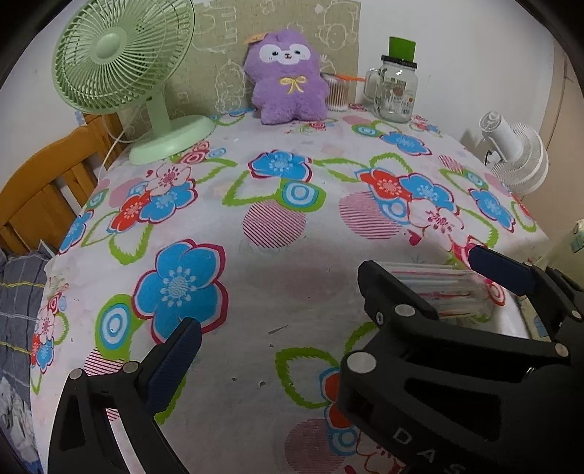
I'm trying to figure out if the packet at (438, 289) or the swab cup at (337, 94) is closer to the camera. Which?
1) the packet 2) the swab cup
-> 1)
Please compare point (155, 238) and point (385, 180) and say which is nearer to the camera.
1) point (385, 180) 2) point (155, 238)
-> 2)
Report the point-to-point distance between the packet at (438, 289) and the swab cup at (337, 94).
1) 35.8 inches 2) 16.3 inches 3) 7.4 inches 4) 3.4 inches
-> 2)
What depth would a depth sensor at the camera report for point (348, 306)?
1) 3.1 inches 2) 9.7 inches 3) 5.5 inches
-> 3)
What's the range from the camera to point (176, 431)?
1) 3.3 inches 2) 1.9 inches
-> 1)
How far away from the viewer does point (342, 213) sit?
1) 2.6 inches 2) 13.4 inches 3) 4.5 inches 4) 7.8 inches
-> 4)
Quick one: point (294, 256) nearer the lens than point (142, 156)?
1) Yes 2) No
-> 1)
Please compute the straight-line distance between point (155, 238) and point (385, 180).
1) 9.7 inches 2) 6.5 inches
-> 1)
